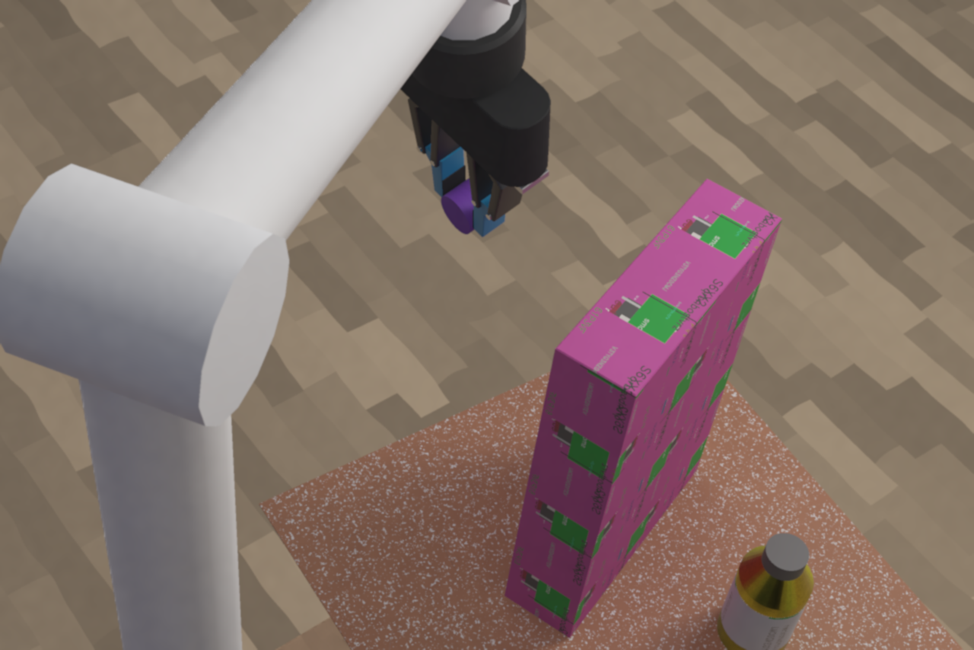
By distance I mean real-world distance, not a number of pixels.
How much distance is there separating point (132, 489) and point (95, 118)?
5.918 feet

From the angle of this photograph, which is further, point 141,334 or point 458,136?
point 458,136

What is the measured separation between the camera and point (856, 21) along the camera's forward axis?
269.4 centimetres

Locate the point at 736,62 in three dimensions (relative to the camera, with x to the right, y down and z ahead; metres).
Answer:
(0.393, -0.414, 2.598)

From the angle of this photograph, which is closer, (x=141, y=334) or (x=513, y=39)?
(x=141, y=334)

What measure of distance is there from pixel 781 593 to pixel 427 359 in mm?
1078

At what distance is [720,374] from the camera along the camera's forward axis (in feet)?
3.819

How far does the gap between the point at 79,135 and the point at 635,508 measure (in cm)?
145.1

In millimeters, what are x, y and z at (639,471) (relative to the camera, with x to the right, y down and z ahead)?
(101, 97, 1087)

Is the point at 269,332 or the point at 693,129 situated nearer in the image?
the point at 269,332

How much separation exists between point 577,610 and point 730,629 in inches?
4.48

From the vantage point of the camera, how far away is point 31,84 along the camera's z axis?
2412 mm

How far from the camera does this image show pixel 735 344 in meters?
1.152

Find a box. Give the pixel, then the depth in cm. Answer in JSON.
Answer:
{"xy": [635, 403], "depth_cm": 96.9}

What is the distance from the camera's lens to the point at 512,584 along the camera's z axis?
1.181m

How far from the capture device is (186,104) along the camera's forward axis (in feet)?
7.928

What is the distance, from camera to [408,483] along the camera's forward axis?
1.253 metres

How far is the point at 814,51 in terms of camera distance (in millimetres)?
2635
